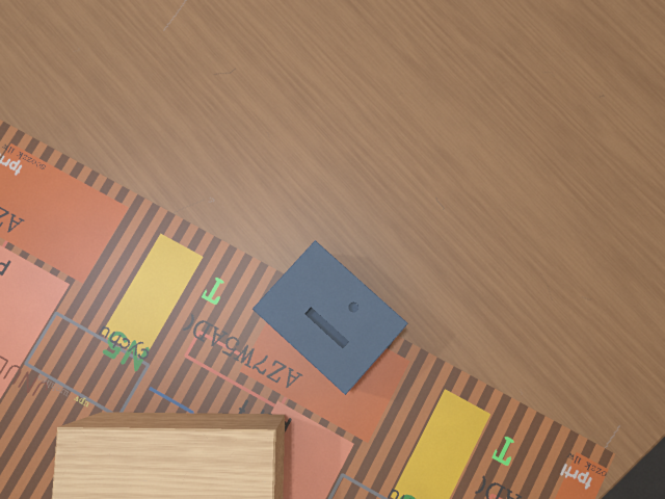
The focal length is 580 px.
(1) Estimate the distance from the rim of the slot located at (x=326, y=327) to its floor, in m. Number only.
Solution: 0.006
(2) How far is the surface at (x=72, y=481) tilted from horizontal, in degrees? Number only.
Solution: 0
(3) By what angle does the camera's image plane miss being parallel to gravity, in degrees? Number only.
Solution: 82
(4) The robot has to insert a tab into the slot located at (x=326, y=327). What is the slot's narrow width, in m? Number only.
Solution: 0.005
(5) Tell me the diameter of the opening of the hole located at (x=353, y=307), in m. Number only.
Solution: 0.005
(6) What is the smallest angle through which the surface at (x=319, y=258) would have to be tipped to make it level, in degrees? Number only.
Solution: 0
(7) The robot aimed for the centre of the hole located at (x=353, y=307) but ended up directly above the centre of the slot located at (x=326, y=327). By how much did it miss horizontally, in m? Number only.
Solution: 0.017
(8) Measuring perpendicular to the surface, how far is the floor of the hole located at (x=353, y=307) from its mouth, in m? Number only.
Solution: 0.003
